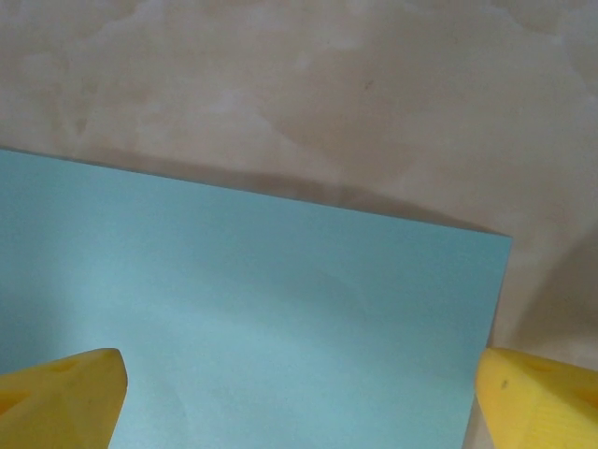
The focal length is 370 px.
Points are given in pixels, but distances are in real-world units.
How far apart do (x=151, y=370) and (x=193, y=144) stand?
0.078m

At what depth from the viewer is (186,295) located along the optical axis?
4.63 inches

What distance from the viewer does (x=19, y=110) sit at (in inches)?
4.93

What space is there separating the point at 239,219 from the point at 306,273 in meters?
0.025

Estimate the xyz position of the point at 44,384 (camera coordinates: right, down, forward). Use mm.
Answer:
(-50, 31, 71)

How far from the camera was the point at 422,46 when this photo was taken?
0.299ft

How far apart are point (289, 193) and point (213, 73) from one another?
1.62 inches

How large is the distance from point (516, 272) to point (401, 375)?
4.1cm

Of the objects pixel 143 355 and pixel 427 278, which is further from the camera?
pixel 143 355

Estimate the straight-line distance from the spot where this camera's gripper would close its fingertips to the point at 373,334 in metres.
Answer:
0.024

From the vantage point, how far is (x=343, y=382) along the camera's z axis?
0.108 meters

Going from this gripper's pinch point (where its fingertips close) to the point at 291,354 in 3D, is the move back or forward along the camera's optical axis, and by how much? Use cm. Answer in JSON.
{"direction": "forward", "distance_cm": 1.8}

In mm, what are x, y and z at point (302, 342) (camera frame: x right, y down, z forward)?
(1, 34, 110)

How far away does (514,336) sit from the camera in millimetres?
94

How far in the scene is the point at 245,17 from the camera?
10.1 centimetres

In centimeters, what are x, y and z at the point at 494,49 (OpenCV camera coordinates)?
(4.7, -4.3, 8.7)

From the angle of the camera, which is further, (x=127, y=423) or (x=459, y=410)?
(x=127, y=423)

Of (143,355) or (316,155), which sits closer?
(316,155)

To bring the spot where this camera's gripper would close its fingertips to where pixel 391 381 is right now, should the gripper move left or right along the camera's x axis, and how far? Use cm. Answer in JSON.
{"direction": "right", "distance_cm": 2.6}

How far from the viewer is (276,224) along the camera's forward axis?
10.7cm

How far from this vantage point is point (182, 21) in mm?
106

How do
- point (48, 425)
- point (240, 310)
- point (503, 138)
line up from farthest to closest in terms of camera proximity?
point (240, 310), point (503, 138), point (48, 425)

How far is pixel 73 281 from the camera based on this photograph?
129mm

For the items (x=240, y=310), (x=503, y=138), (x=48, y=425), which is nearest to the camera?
(x=48, y=425)

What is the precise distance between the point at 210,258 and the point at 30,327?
0.082m

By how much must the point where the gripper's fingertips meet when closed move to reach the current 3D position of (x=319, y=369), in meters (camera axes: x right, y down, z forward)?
(0.005, 0.007, 0.016)

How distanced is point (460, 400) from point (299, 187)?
74mm
